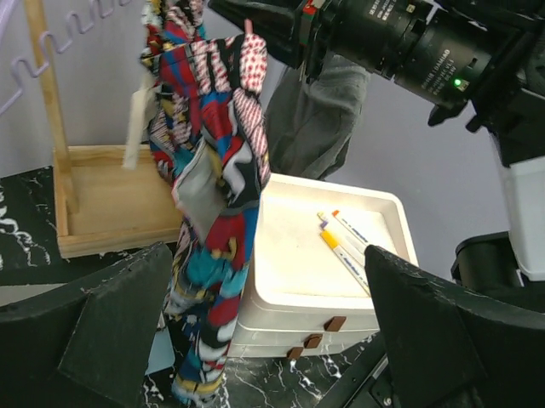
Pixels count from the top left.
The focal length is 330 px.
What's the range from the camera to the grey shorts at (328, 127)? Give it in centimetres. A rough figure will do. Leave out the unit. 56
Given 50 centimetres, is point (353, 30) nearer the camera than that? Yes
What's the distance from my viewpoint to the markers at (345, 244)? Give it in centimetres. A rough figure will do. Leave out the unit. 51
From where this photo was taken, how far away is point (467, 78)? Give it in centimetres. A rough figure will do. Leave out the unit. 22
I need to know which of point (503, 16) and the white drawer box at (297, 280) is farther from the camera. white drawer box at (297, 280)
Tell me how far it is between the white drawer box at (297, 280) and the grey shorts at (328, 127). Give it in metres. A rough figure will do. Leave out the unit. 0.26
